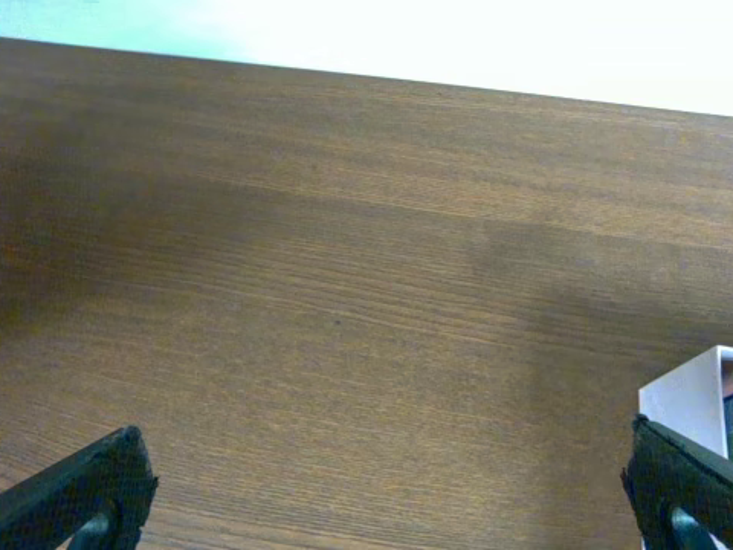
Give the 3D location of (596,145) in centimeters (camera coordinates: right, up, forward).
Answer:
(20.4, 11.4, 42.8)

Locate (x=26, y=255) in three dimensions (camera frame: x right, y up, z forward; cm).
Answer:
(-27.5, 1.5, 41.4)

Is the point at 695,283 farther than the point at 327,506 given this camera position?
Yes

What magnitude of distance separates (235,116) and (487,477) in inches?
14.87

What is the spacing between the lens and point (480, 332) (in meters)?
0.355

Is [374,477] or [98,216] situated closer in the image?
[374,477]

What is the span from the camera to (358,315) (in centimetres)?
36.9

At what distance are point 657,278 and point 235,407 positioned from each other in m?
0.323

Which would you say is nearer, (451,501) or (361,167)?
(451,501)

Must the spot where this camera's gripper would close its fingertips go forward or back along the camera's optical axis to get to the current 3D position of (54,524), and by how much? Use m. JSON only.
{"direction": "back", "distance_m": 0.024}

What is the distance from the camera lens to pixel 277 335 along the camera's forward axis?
1.201ft

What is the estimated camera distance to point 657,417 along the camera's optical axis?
11.62 inches

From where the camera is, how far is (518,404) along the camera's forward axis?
1.081 feet

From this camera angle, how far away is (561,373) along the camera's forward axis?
0.337 metres

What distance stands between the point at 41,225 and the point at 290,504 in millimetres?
314

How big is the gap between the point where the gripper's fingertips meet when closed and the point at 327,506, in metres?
0.243

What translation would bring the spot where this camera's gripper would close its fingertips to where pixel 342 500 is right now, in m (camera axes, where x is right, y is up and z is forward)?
(-0.019, -0.107, 0.216)

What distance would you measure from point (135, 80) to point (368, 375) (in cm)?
38.5

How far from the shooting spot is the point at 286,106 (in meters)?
0.474

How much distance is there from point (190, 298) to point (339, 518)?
194 millimetres

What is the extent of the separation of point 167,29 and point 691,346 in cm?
54.1

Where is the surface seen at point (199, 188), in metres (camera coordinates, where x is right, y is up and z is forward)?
(-0.143, 0.074, 0.435)

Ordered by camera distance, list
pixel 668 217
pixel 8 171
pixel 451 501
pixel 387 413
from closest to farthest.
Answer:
pixel 451 501 → pixel 387 413 → pixel 668 217 → pixel 8 171

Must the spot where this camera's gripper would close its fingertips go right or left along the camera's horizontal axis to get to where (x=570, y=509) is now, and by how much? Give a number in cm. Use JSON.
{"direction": "right", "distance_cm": 12.2}

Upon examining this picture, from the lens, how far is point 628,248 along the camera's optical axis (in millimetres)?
379

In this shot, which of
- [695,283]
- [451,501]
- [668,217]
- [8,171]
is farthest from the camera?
[8,171]

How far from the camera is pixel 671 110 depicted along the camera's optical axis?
441 millimetres
